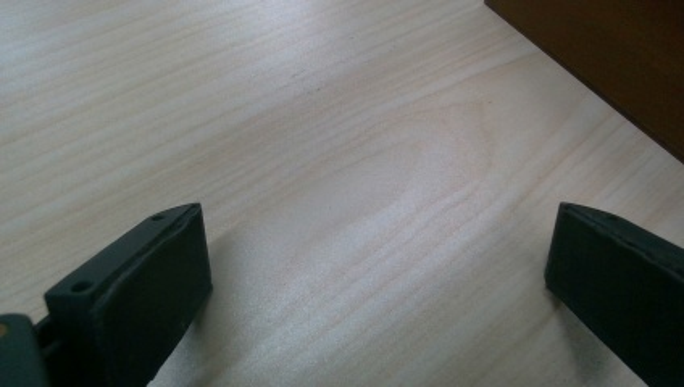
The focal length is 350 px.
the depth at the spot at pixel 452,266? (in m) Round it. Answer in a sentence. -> Measured from the camera, the spot at pixel 452,266 is 0.11 meters away.
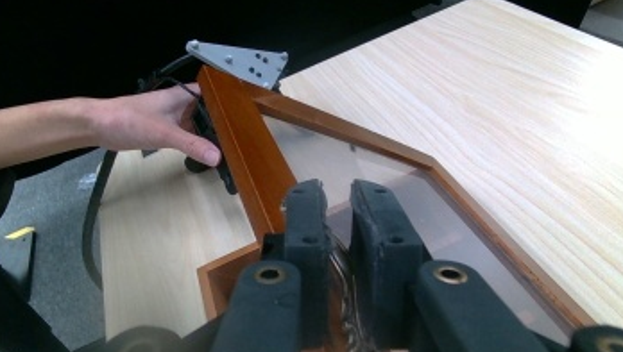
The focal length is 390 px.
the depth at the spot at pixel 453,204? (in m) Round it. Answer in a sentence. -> Measured from the camera, the spot at pixel 453,204 is 0.33 meters away.
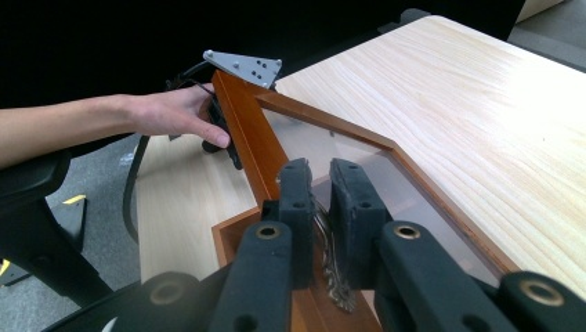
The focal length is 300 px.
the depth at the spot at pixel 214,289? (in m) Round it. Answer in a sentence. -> Measured from the camera, the spot at pixel 214,289 is 0.06 meters away.
